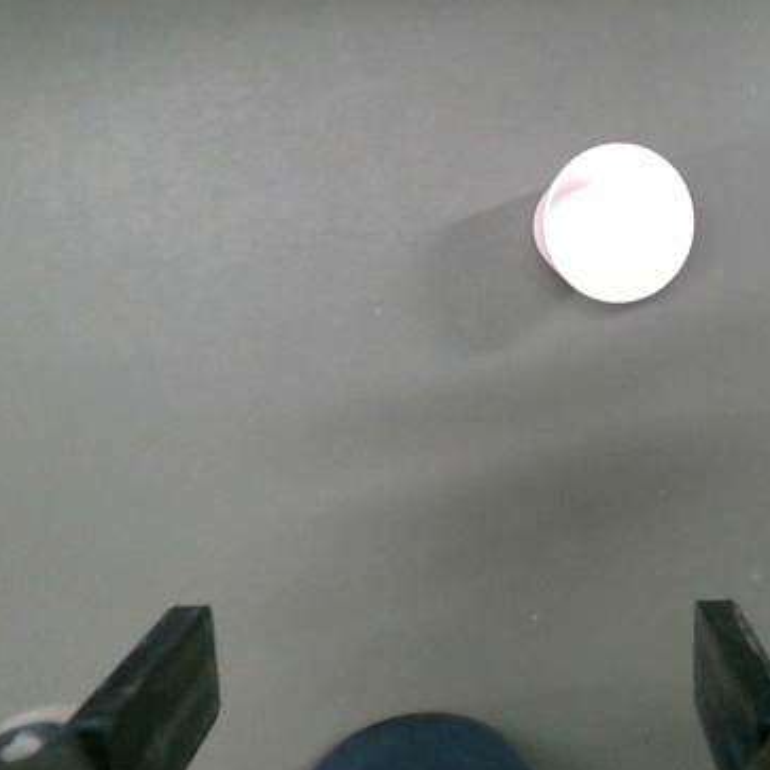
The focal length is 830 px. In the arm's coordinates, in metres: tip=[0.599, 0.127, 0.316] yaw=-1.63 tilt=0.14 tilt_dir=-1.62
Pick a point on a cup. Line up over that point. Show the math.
Cup: at (618, 223)
Going straight down, the gripper lands at: (414, 409)
Error right in the image ≈ 0.100 m
Error up in the image ≈ 0.100 m
Image right, in the arm's axes = (cos(yaw), sin(yaw)) = (cos(-1.63), sin(-1.63)) = (-0.059, -0.998)
Image up, in the arm's axes = (-sin(yaw), cos(yaw)) = (0.998, -0.059)
Move = error right * image right + error up * image up = 0.100 * (-0.059, -0.998) + 0.100 * (0.998, -0.059) = (0.094, -0.106) m
Goal = tip + move = (0.599, 0.127) + (0.094, -0.106) = (0.693, 0.021) m
Length of the move = sqrt(0.094^2 + (-0.106)^2) = 0.142 m
Lined up to begin with (within 0.02 m)? 0.142 >= 0.02, so no
